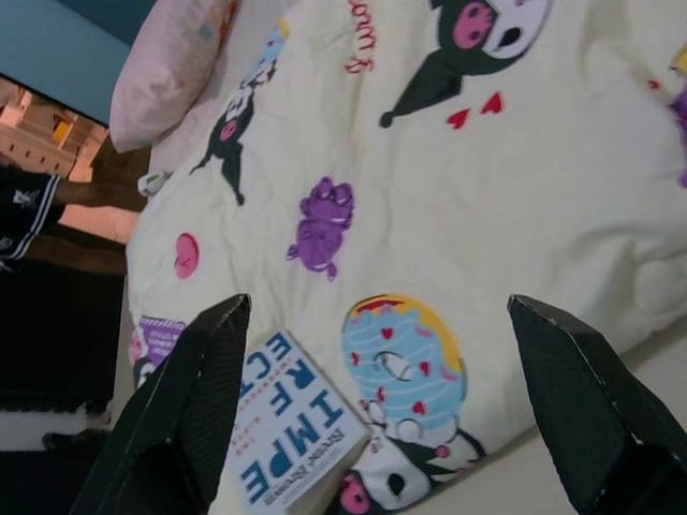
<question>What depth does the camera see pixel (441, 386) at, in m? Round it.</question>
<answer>Roughly 0.37 metres.</answer>
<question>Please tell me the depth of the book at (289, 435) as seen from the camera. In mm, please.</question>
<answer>Roughly 478 millimetres.</answer>
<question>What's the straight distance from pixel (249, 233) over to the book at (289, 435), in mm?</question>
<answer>Roughly 279 millimetres.</answer>
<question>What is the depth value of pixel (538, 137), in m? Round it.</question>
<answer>Roughly 0.36 metres.</answer>
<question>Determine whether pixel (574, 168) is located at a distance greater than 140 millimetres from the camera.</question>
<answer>Yes.</answer>
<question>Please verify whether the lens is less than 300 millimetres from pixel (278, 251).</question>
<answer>No.</answer>
